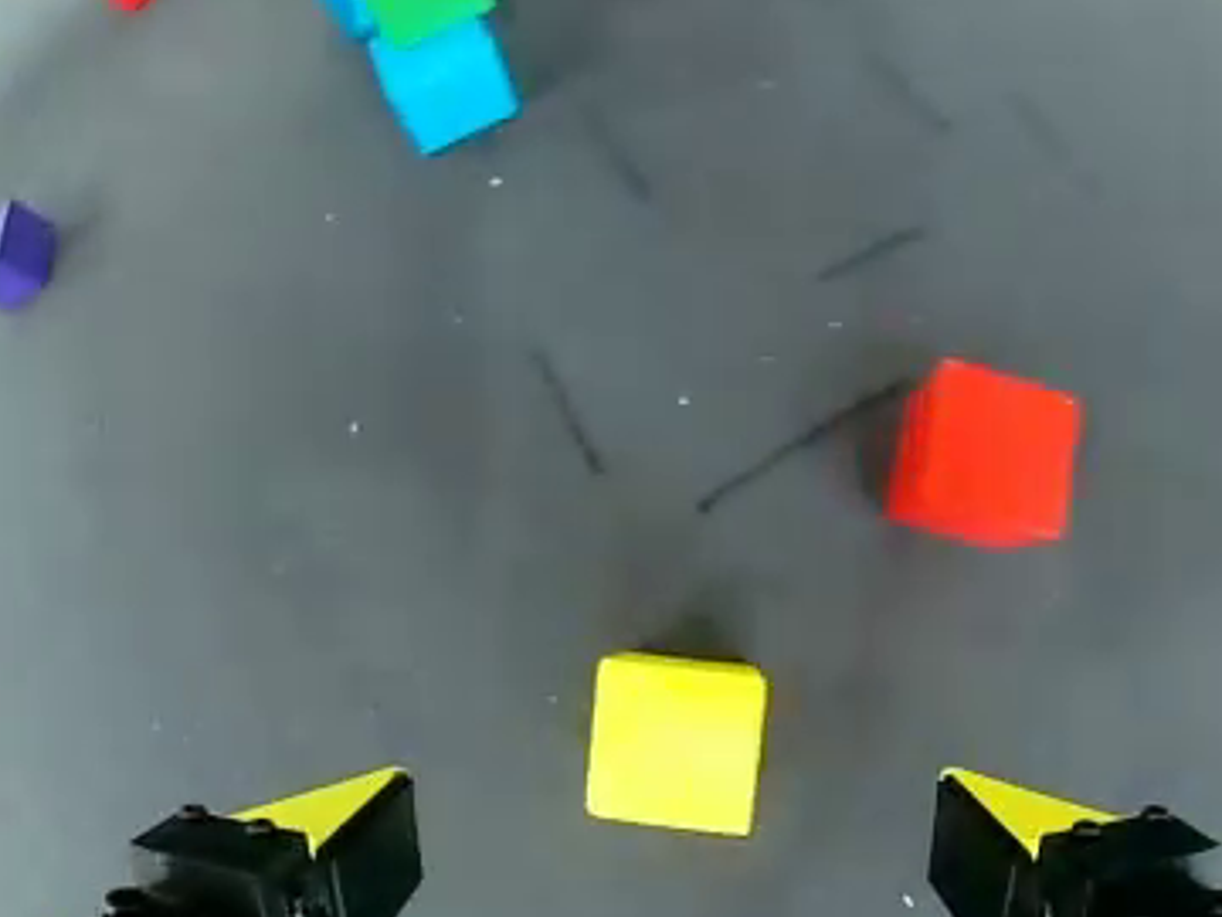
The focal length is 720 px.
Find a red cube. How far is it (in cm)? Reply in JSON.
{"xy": [992, 436], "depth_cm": 13.1}
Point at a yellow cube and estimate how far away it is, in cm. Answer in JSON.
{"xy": [673, 748], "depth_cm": 12.5}
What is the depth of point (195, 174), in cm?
18.1
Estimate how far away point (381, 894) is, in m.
0.09
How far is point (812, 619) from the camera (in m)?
0.16
